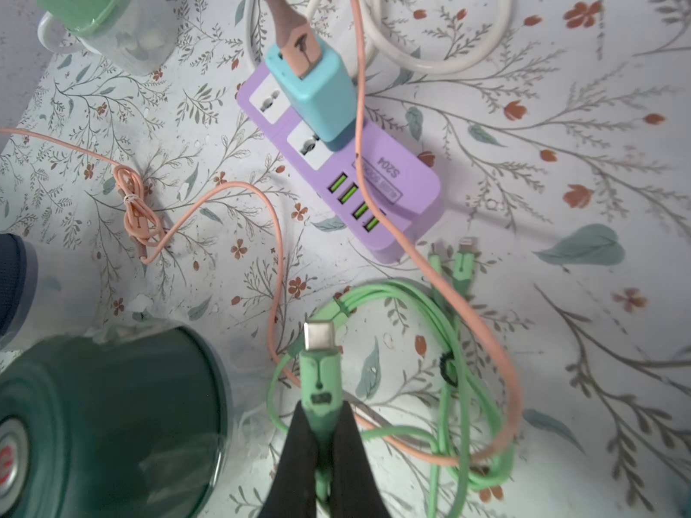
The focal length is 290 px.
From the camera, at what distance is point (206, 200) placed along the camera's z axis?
9.19 inches

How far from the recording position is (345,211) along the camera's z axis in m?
0.16

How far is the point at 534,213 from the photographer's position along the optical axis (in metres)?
0.16

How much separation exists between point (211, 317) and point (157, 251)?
73 millimetres

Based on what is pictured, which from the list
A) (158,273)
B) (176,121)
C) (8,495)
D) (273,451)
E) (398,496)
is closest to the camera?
(8,495)

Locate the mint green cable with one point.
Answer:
[318, 372]

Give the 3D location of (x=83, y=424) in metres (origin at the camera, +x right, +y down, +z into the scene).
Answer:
(-0.083, 0.049, 0.086)

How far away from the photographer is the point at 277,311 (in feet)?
0.64

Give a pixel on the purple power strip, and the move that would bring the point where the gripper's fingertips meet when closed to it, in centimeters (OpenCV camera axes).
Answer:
(396, 193), offset (3.2, -8.1, 5.5)

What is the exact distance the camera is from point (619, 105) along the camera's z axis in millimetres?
157

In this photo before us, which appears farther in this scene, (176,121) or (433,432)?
(176,121)

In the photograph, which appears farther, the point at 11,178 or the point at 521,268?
the point at 11,178

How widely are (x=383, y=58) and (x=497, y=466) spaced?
0.23 metres

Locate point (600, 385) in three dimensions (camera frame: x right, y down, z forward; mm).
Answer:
(112, 52, 138)

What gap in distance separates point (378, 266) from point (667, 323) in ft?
0.42

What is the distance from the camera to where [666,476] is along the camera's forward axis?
0.417 ft

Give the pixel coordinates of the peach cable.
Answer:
(279,250)

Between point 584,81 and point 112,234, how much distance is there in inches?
14.84

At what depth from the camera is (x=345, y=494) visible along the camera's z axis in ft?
0.20

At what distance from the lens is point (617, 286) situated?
143mm
